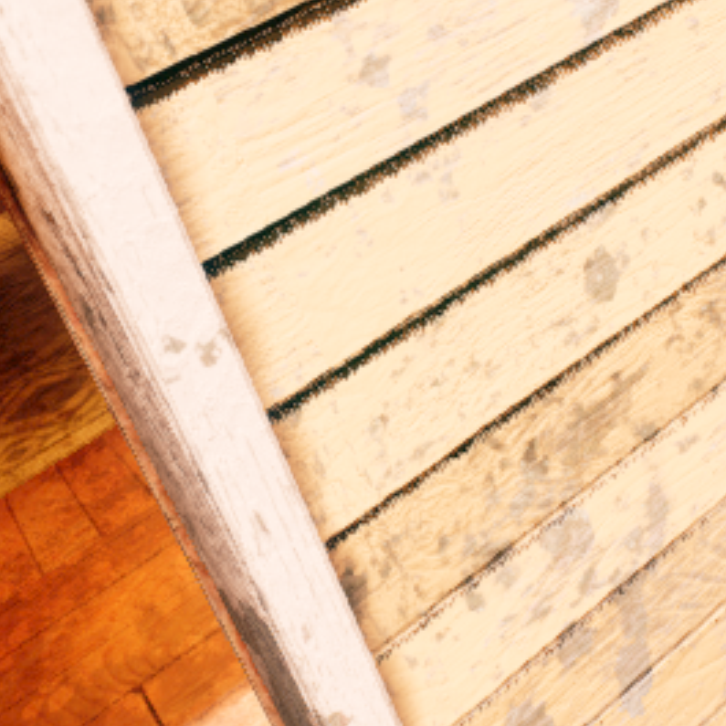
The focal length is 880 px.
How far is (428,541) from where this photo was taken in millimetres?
1310

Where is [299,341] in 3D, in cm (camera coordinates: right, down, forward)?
(-8, -3, 109)

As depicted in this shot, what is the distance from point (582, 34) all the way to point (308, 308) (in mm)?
537

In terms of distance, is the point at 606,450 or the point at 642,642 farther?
the point at 642,642

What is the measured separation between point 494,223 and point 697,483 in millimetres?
676

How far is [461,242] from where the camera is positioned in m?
1.19

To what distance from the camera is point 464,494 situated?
1.33 meters

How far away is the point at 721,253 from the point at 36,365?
4069mm

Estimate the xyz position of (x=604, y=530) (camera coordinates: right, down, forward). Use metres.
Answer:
(0.37, 0.26, 1.52)

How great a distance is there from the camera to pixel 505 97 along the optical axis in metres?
1.17

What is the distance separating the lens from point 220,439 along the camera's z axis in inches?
36.7

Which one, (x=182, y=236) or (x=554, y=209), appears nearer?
(x=182, y=236)

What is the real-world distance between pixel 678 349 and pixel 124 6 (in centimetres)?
104

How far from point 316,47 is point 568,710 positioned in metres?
1.17

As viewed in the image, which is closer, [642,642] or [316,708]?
[316,708]

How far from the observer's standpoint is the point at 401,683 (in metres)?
1.36

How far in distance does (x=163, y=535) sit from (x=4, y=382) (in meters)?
2.07

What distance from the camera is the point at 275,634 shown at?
1061 millimetres

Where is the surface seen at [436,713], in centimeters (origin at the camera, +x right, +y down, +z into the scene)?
(10, 52, 141)

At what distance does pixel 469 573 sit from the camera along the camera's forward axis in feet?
4.47

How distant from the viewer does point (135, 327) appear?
2.78ft

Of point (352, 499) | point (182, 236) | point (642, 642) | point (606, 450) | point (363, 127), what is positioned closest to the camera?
point (182, 236)

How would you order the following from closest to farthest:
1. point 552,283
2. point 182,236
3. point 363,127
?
point 182,236 → point 363,127 → point 552,283
